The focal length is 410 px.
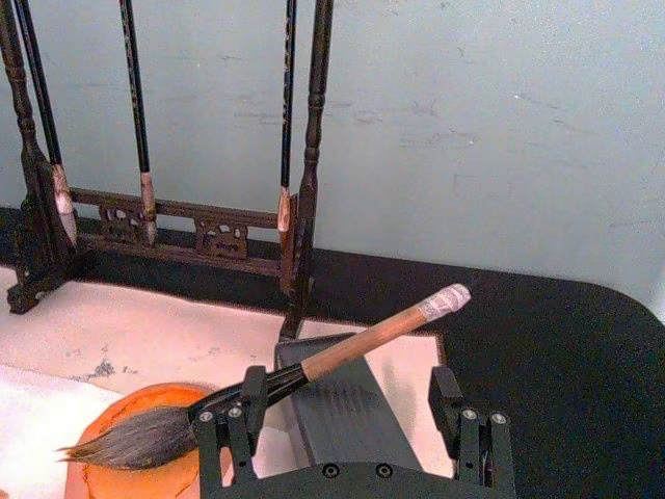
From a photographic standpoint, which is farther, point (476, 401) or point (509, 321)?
point (509, 321)

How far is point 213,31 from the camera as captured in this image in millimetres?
442

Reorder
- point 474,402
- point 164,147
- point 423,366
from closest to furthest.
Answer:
point 474,402
point 423,366
point 164,147

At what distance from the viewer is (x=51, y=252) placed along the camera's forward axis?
39.2 cm

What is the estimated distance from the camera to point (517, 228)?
49.3 cm

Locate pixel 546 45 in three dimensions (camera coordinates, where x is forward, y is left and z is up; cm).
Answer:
(40.5, -21.6, 20.5)

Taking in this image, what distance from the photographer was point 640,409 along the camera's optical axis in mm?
331

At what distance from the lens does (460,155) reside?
465mm

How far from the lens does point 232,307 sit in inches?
15.91

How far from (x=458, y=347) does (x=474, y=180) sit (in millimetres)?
203

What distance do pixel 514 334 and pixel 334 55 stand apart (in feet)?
1.128

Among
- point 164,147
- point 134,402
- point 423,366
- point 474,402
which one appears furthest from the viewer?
point 164,147

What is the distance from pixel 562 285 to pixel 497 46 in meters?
0.285

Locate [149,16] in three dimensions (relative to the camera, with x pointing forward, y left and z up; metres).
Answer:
(0.443, 0.198, 0.256)

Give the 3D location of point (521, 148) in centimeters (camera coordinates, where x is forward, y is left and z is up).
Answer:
(45.2, -21.2, 11.3)

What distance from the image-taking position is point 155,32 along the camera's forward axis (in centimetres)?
45.0

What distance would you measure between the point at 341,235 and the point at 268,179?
11.6 cm

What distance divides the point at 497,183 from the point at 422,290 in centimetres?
15.2

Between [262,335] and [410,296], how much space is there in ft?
0.564

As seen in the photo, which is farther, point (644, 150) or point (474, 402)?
point (644, 150)

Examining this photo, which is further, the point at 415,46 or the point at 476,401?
the point at 415,46

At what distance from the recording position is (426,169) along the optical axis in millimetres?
478

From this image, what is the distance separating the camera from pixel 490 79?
42.6cm
